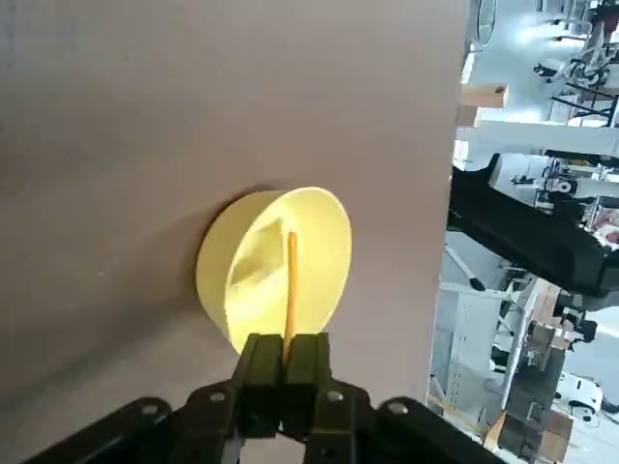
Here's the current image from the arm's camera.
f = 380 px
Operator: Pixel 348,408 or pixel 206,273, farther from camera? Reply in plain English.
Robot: Pixel 206,273 lies farther out.
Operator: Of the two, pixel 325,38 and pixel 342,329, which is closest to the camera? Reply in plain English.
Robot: It looks like pixel 325,38 is nearer.
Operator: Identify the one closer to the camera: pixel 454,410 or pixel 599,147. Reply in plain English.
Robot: Pixel 599,147, by the look of it.
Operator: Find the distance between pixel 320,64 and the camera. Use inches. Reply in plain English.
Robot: 10.8 inches, roughly.
